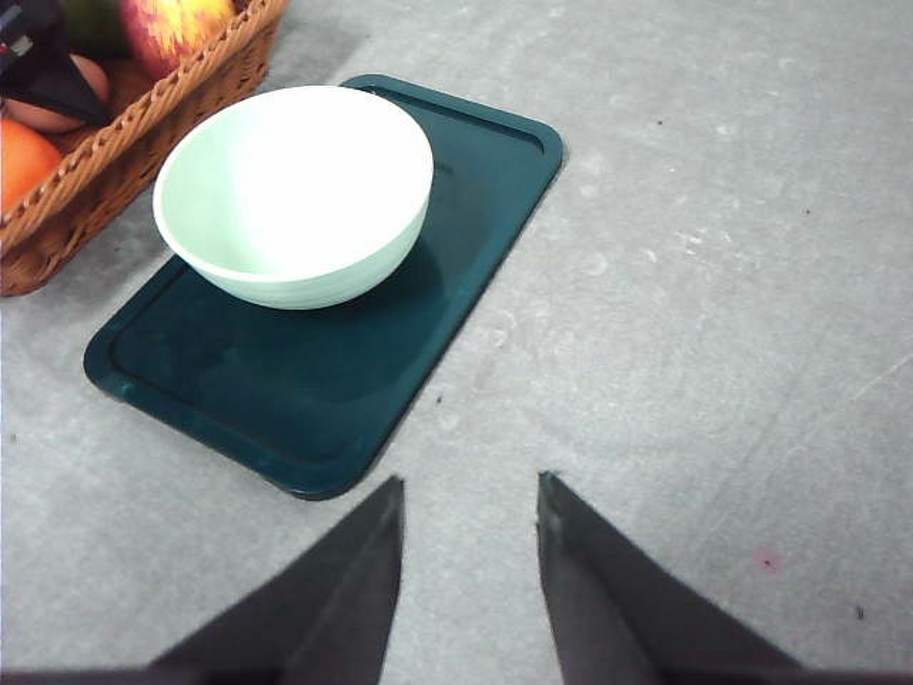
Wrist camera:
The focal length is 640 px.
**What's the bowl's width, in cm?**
12.9

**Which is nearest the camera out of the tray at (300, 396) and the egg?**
tray

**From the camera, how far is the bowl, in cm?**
36.1

